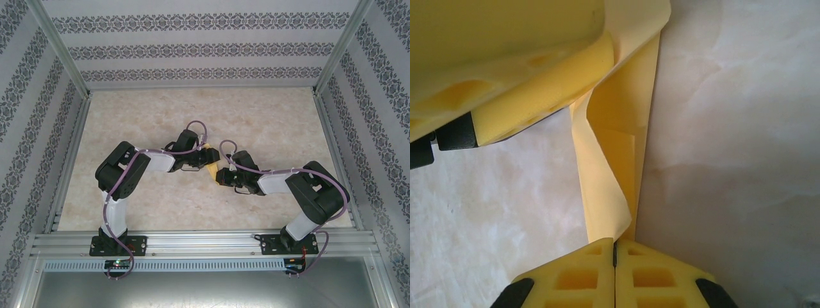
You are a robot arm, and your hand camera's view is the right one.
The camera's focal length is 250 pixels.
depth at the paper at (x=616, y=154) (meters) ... 0.089
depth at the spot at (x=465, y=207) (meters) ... 0.187
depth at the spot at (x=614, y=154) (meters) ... 0.089
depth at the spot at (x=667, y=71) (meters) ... 0.085
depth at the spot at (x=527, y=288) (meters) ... 0.060
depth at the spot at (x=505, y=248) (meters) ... 0.149
